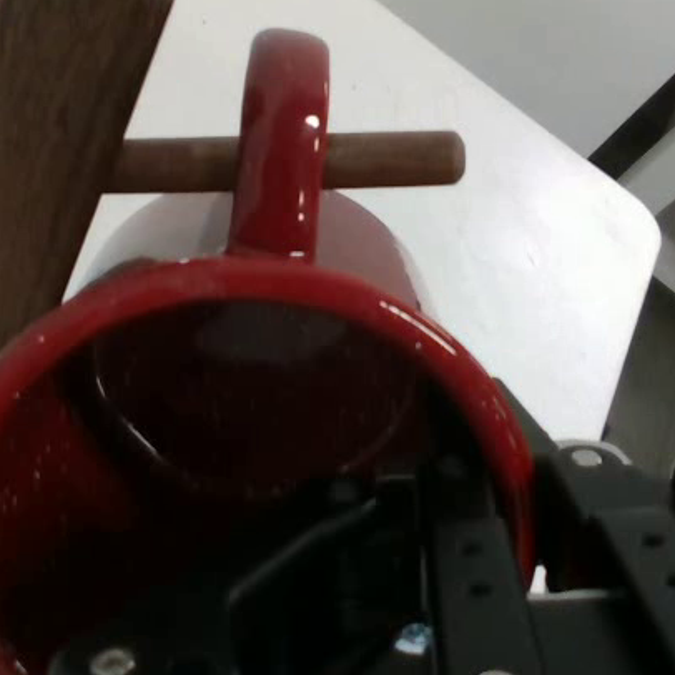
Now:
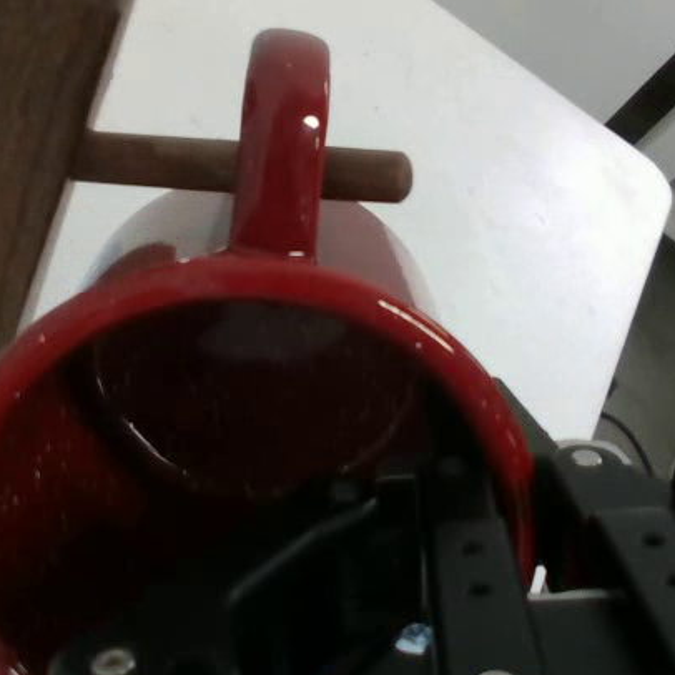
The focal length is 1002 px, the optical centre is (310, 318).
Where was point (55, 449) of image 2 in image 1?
moved
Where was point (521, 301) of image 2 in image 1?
[511, 342]
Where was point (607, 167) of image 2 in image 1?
[596, 205]
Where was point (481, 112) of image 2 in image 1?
[469, 149]
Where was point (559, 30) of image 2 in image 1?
[542, 67]
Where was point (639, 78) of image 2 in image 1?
[621, 116]
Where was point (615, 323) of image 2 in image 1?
[606, 365]
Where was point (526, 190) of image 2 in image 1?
[515, 228]
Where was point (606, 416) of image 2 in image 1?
hidden
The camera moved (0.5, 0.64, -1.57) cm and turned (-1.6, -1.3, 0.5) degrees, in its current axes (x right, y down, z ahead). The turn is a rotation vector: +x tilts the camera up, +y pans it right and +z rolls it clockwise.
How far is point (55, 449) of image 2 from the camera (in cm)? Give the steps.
In image 1: it moved, so can't triangulate
Depth by eye: about 19.6 cm
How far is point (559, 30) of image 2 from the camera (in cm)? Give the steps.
In image 1: (542, 67)
Lens distortion: small
Corrected for the turn = (542, 67) rotated by (1.6, 1.3, -0.5) degrees = (566, 33)
Parallax in x = 566 - 559 = 7 px, too small to triangulate
Depth by eye: about 114.9 cm
